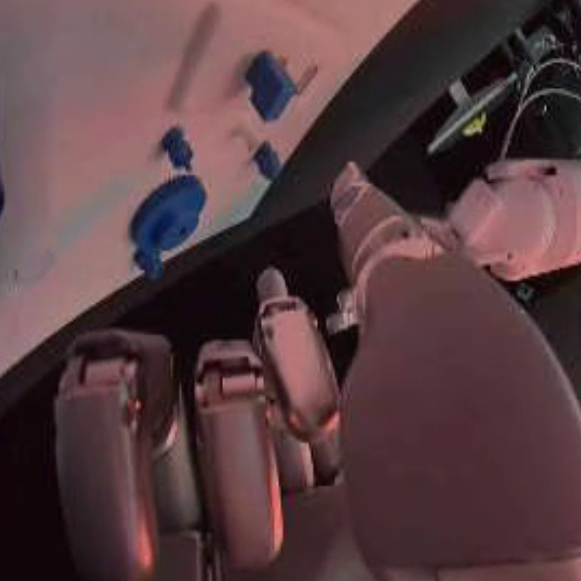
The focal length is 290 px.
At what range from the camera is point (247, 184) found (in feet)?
1.000

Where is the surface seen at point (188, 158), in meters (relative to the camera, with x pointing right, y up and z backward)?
(-0.062, 0.062, -0.167)

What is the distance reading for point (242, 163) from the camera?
0.849 feet

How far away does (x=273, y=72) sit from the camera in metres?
0.143

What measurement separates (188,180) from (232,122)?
0.149 feet

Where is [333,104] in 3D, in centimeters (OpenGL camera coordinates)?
(3.8, 15.4, -27.7)

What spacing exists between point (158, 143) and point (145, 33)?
67 millimetres

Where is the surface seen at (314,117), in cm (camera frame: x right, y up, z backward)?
(1.9, 13.9, -27.6)

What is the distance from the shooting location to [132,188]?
0.573ft

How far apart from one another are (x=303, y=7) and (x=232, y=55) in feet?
0.147

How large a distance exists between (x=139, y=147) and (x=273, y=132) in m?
0.129

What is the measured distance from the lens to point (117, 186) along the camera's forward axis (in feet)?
0.532

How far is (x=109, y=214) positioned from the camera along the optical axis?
0.174m

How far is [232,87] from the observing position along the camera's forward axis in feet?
0.512

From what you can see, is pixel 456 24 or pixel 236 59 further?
pixel 456 24

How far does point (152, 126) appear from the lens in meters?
0.146

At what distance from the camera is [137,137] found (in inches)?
5.67

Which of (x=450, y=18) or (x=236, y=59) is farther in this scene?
(x=450, y=18)

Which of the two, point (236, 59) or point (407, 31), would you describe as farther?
point (407, 31)

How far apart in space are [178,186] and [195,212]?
0.029 meters

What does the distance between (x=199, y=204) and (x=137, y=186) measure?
2.27 inches
